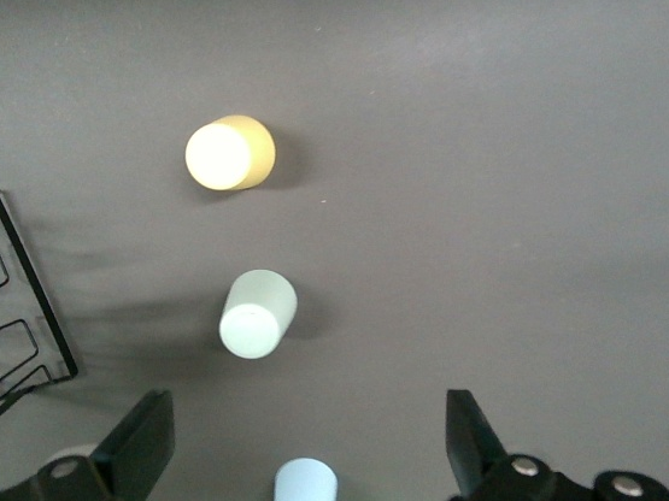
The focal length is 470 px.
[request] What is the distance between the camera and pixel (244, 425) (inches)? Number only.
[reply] 22.2
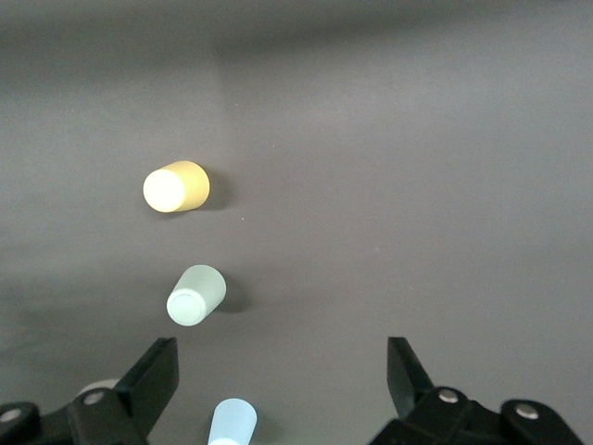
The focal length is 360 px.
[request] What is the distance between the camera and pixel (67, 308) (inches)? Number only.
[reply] 23.4
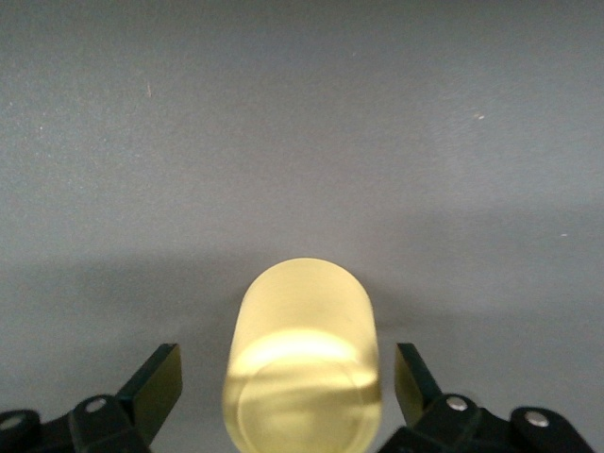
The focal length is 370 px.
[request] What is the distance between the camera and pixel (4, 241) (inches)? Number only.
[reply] 7.8
